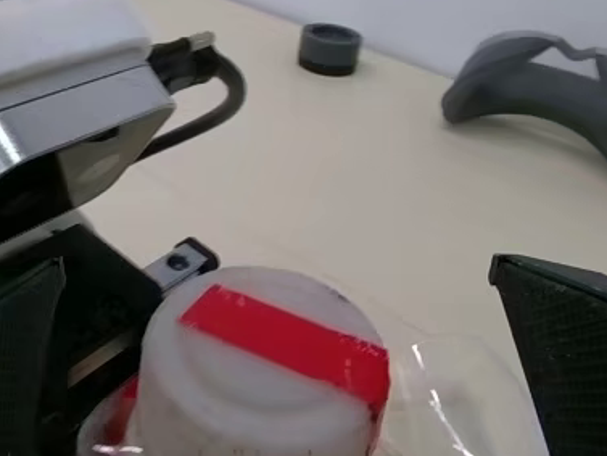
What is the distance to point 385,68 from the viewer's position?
0.69 m

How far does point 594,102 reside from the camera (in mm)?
552

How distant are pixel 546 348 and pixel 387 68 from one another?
0.63m

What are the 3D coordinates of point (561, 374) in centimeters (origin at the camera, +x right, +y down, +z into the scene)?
(3.4, 1.9, 8.9)

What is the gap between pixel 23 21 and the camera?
96 mm

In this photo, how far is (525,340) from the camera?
0.10 metres

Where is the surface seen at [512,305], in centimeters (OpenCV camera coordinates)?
(3.2, 1.2, 10.3)

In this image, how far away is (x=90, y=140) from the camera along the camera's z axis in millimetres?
102

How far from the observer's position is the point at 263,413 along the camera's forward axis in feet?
0.32

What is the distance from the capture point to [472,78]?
55.9 centimetres

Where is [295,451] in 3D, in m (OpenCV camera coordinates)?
(-0.001, 0.033, 0.096)

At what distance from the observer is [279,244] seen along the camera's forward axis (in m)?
0.41

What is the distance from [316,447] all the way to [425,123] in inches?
20.73

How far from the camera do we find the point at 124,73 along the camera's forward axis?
10.8cm

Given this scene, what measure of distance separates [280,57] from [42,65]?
60.3 centimetres
